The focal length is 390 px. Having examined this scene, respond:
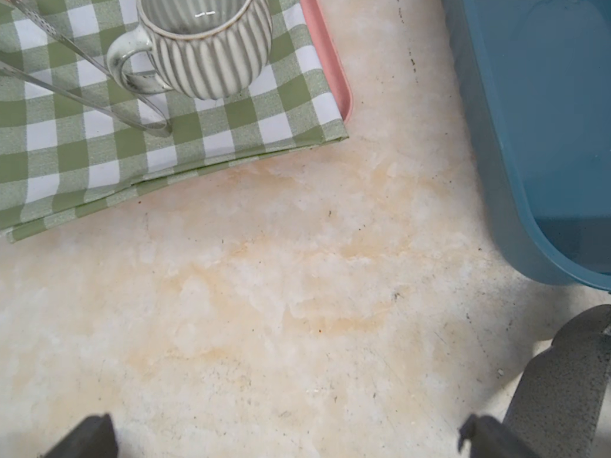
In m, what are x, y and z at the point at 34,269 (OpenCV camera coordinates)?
(-0.208, 0.029, 0.288)

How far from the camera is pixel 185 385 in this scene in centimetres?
27.5

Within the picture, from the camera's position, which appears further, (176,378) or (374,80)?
(374,80)

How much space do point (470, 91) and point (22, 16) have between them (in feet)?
1.25

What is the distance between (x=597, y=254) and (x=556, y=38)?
0.584 ft

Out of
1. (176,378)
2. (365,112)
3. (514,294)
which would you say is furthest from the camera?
(365,112)

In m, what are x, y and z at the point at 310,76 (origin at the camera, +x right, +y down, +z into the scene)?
(0.004, -0.116, 0.314)

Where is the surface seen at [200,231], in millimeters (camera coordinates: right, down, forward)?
(-82, 2, 301)

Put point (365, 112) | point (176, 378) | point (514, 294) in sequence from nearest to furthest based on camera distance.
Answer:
point (176, 378), point (514, 294), point (365, 112)

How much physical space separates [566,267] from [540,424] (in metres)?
0.08

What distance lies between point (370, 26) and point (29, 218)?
0.32m

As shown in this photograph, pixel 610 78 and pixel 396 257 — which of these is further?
pixel 610 78

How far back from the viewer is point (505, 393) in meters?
0.28

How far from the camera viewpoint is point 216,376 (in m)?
0.28

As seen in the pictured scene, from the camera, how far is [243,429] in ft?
0.89

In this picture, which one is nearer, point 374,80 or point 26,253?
point 26,253

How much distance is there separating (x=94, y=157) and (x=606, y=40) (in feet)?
1.46

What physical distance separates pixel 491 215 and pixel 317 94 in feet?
0.51

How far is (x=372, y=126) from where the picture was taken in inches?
12.89

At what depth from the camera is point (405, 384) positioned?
0.924ft

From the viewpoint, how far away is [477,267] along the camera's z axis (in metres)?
0.30

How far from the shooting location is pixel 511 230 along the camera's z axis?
263mm

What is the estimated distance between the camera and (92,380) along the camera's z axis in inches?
10.73
